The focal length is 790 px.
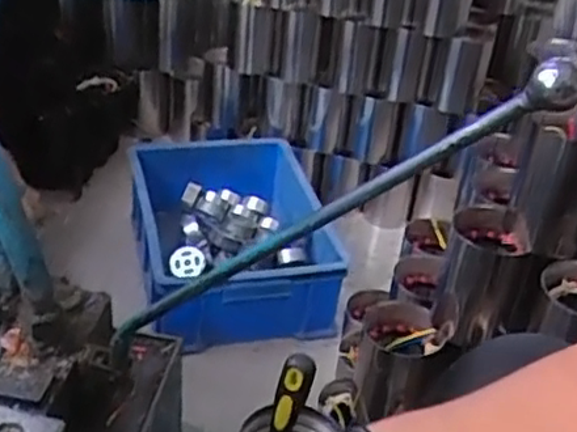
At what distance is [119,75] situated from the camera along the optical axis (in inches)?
67.42

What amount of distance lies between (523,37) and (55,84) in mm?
900

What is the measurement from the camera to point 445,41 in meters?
1.362

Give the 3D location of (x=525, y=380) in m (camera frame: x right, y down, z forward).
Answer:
(0.122, 0.085, 0.412)

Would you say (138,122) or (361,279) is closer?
(361,279)

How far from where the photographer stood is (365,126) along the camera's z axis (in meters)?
1.488

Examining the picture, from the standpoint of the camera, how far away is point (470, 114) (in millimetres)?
1453

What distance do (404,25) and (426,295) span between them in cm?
57.1

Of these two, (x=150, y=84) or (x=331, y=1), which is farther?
(x=150, y=84)

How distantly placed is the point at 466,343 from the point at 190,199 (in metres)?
0.562

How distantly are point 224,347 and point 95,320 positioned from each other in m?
0.482

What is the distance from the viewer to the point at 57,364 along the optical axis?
670 mm

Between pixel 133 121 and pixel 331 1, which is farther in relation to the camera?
pixel 133 121

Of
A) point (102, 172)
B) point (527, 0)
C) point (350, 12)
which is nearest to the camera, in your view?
point (350, 12)

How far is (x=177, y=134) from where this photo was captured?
1.782 m

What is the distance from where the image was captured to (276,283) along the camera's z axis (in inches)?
45.64

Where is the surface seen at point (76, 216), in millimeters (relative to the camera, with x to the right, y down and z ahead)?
(-405, 1, 1502)

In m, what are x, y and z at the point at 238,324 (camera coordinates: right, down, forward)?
(-0.076, 0.163, 1.195)

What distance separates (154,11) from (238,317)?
0.762 metres

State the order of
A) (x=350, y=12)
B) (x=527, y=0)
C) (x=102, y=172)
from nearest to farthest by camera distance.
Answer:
(x=350, y=12)
(x=527, y=0)
(x=102, y=172)

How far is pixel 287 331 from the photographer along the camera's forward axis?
1237 millimetres

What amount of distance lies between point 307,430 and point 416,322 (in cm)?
17.8

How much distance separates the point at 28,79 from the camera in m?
1.466
